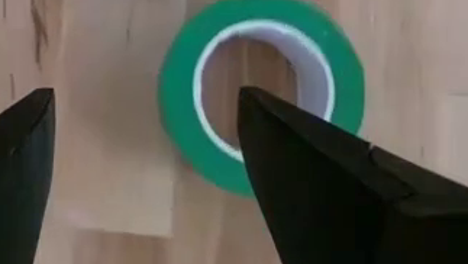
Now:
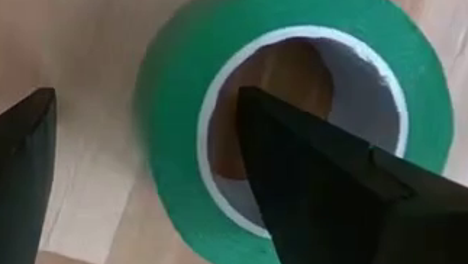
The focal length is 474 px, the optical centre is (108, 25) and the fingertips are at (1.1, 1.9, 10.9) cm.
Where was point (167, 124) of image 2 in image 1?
[177, 105]
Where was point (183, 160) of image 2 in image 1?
[190, 124]
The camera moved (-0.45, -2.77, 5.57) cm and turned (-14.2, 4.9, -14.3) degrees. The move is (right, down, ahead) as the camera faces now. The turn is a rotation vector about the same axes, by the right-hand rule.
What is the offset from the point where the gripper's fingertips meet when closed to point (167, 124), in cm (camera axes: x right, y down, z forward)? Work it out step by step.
In image 1: (177, 105)
Lens distortion: small
With the camera's turn undone = (177, 105) rotated by (14.2, -4.9, 14.3) degrees = (129, -3)
Disparity in y = -3 - 124 = -127 px
Pixels from centre = -3 - 25 = -28 px
Depth = (focal length * move down - pixels from centre * move ahead) / disparity = (474 * (-2.77) - (-28) * 5.57) / (-127) = (-1312.98 - (-155.96)) / (-127) = -1157.02 / (-127) = 9.1 cm
Right of the camera = (x - centre x) * depth / focal length = (167 - 108) * 9.1 / 474 = 1.1 cm
Down from the camera = (y - centre y) * depth / focal length = (124 - 25) * 9.1 / 474 = 1.9 cm
From the fingertips = (right, down, depth) - fingertips = (1.1, 1.9, 9.1) - (1.1, 1.9, 10.9) = (0.0, 0.0, -1.8) cm
Would the fingertips close on that exact spot? yes
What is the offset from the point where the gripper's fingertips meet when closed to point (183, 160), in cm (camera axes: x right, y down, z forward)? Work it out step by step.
In image 1: (190, 124)
Lens distortion: small
With the camera's turn undone = (190, 124) rotated by (14.2, -4.9, 14.3) degrees = (136, 17)
Disparity in y = 17 - 160 = -143 px
Pixels from centre = 17 - 25 = -8 px
Depth = (focal length * move down - pixels from centre * move ahead) / disparity = (474 * (-2.77) - (-8) * 5.57) / (-143) = (-1312.98 - (-44.56)) / (-143) = -1268.42 / (-143) = 8.9 cm
Right of the camera = (x - centre x) * depth / focal length = (183 - 108) * 8.9 / 474 = 1.4 cm
Down from the camera = (y - centre y) * depth / focal length = (160 - 25) * 8.9 / 474 = 2.5 cm
From the fingertips = (right, down, depth) - fingertips = (1.4, 2.5, 8.9) - (1.1, 1.9, 10.9) = (0.3, 0.6, -2.0) cm
Would the fingertips close on that exact spot? yes
